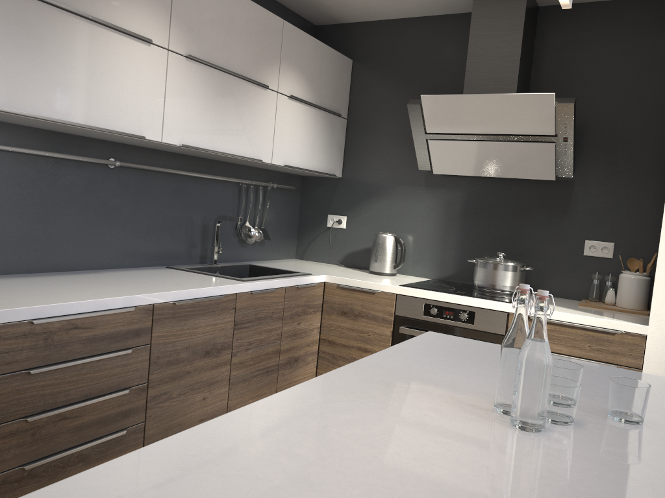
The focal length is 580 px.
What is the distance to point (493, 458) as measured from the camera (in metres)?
0.95

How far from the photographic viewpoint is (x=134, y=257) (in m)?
2.86

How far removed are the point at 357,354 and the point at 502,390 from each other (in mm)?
2097

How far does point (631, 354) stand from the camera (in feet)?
8.41

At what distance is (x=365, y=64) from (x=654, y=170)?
1.88m

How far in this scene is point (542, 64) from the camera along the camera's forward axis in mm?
3299

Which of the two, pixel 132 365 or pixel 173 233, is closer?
pixel 132 365

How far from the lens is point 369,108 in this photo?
12.6 ft

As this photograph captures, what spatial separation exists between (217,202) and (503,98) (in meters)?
1.68

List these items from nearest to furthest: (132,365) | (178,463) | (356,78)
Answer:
(178,463) → (132,365) → (356,78)

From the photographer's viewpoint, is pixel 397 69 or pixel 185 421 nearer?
pixel 185 421

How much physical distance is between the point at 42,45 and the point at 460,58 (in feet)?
7.89

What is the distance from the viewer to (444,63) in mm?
3582

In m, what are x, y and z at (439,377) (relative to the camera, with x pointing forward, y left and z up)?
(1.40, -0.26, -0.31)

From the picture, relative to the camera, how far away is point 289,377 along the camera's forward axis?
3.12m

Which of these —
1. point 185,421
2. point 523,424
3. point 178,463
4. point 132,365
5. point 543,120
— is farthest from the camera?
point 543,120

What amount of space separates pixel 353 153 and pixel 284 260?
871 millimetres

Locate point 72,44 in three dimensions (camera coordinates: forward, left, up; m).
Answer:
(2.09, 0.94, 0.74)

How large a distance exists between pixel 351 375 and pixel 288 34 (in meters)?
2.42

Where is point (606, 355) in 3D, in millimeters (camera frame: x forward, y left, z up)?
(2615, -1243, -485)

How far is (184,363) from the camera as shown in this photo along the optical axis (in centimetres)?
238

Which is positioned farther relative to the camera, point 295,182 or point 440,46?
point 295,182

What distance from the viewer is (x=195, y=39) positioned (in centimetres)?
261
